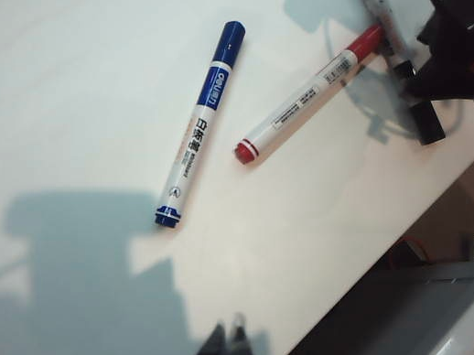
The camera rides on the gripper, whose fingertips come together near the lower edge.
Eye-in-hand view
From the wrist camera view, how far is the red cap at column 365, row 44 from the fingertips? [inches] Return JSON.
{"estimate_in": 10.4}
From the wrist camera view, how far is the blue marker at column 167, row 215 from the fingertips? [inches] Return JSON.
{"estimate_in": 6.5}
